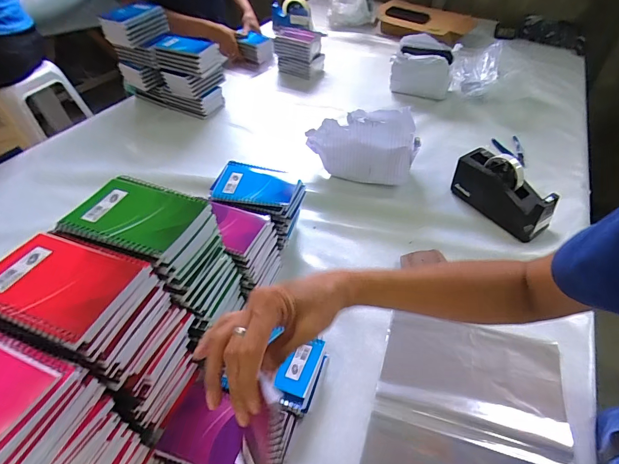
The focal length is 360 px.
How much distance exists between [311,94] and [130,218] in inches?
34.05

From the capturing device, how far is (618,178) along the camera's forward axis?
1471 mm

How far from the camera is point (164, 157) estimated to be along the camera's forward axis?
3.130ft

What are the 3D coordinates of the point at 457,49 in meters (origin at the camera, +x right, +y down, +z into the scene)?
(0.450, -0.551, 1.009)

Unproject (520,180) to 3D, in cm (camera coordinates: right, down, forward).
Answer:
(42.7, -10.5, 66.8)

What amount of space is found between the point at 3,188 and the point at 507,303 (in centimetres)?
100.7

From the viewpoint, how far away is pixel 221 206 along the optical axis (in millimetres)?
590

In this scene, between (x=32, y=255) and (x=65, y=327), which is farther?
(x=32, y=255)

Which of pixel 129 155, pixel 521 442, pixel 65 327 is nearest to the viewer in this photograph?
pixel 65 327

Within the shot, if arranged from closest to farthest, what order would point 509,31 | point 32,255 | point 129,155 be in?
1. point 32,255
2. point 129,155
3. point 509,31

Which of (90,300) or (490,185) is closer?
(90,300)

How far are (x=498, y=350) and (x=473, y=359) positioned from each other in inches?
1.80

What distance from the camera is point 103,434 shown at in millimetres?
403

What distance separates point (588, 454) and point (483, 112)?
88.5 cm

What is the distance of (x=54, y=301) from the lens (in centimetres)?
34.3

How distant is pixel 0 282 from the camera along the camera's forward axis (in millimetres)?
358

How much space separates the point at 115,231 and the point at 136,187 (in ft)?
0.23

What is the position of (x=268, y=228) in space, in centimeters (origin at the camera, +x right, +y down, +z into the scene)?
(-6.3, -0.8, 58.8)

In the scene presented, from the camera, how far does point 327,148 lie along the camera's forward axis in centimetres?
79.5

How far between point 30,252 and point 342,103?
1.01 m

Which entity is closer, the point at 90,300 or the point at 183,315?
the point at 90,300

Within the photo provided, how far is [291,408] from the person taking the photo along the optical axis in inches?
18.50

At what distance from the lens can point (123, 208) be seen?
426 mm
